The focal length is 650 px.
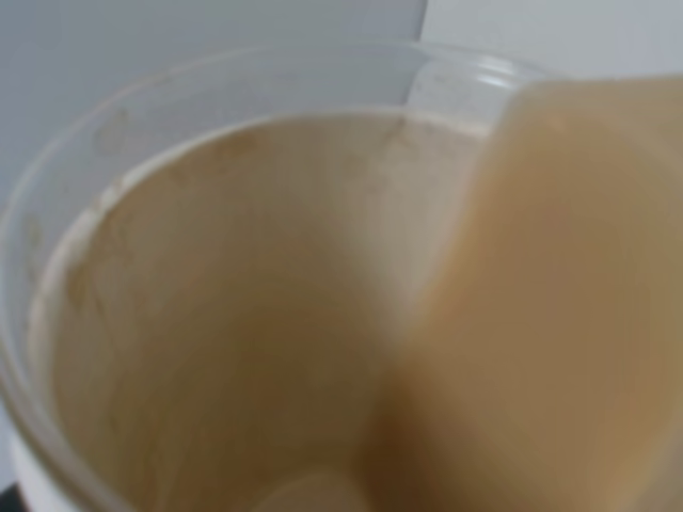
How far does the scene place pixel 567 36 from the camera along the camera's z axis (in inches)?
10.99

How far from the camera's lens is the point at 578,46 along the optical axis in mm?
272

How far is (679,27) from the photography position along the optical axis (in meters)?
0.22
